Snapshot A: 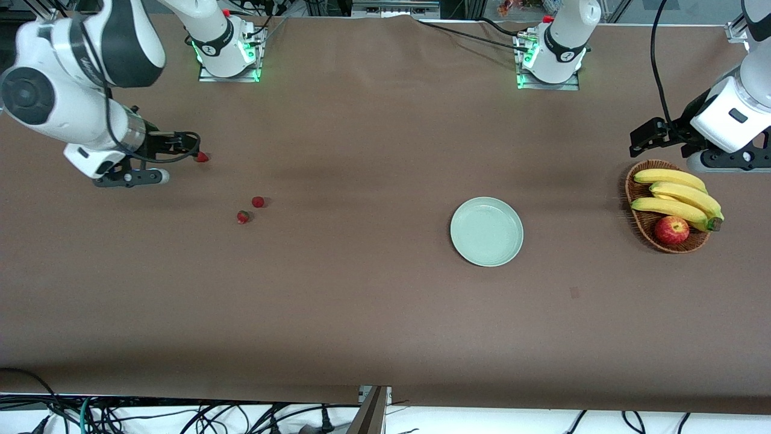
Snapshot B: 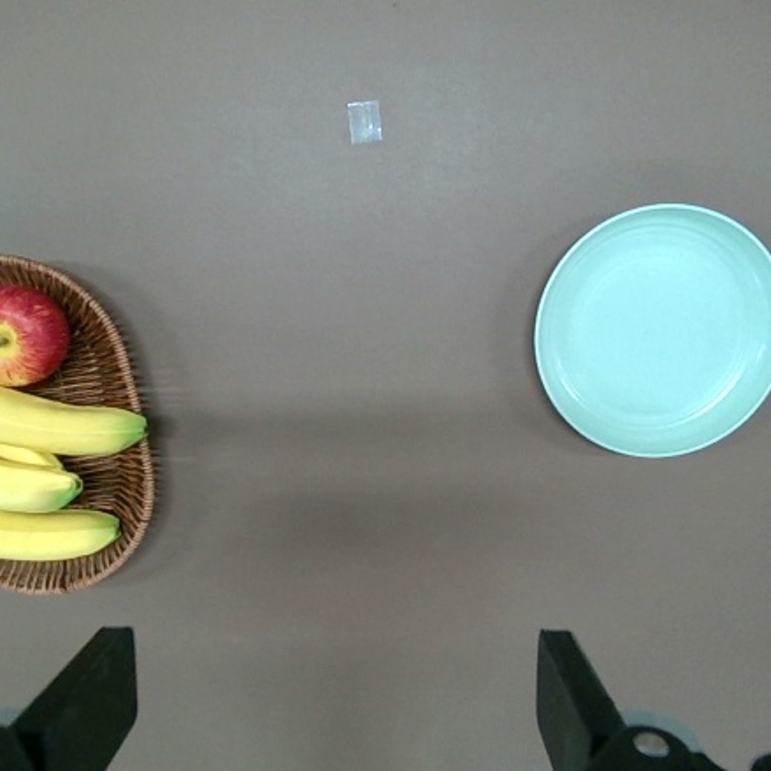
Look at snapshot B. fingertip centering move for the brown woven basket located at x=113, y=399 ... Left by 202 mm, up by 19 mm
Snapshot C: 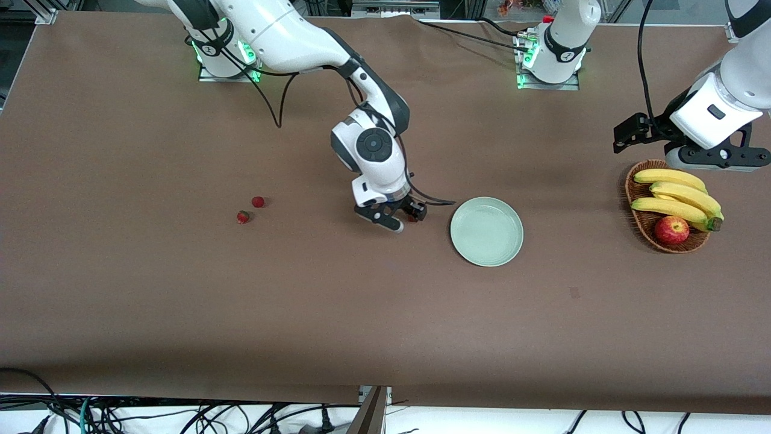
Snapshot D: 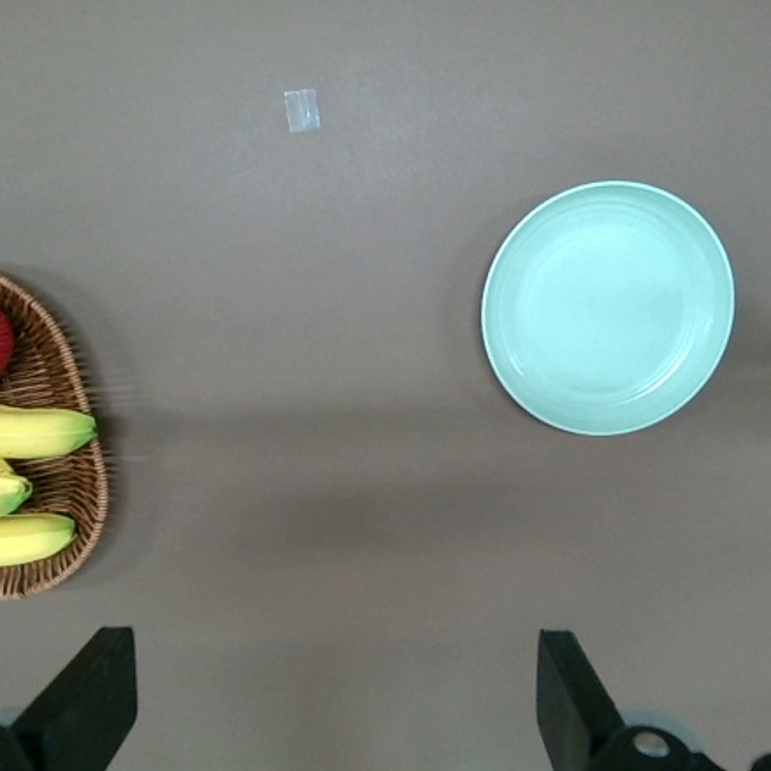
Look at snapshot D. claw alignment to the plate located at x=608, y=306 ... Right by 190 mm, up by 93 mm
